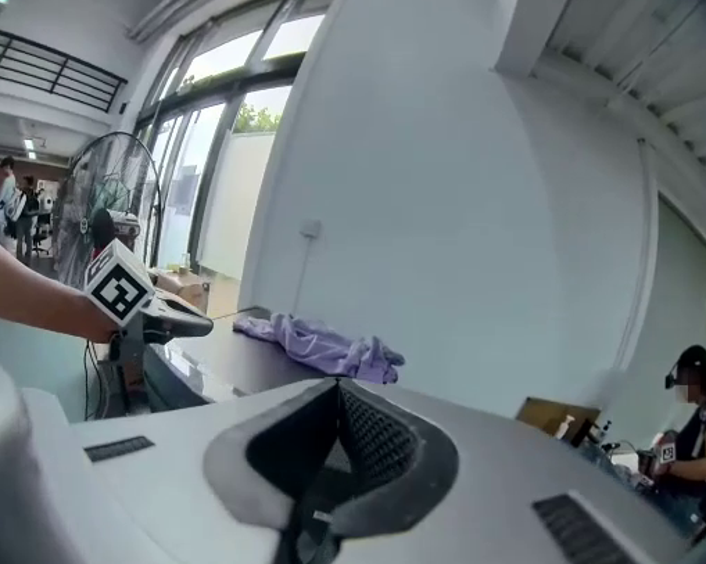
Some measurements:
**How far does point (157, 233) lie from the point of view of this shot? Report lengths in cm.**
171.7

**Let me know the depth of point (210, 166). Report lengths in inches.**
58.4

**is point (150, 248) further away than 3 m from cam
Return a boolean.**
false

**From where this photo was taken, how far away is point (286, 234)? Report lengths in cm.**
106.4

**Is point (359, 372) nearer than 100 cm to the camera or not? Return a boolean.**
true

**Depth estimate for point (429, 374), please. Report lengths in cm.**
95.6

